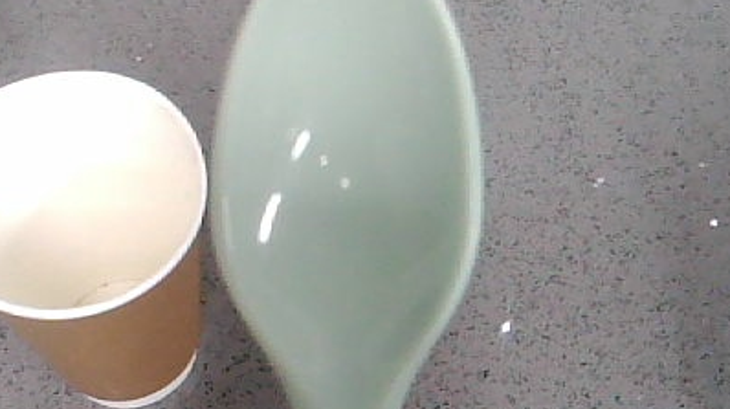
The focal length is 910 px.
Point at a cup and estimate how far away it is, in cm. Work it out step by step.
Position in the image: (61, 191)
Endpoints: (55, 369), (67, 72)
Size in pixels = √((67 − 55)² + (369 − 72)²) = 297 px
Real size ≈ 10.1 cm
Distance from the camera = focal length × real size / size in pixels = 910 × 10.1 / 297 = 30.9 cm
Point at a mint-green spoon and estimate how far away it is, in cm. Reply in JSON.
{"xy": [347, 182], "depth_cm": 14.2}
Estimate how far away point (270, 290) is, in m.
0.136
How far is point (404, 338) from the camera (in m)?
0.132
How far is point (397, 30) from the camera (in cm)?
14.1
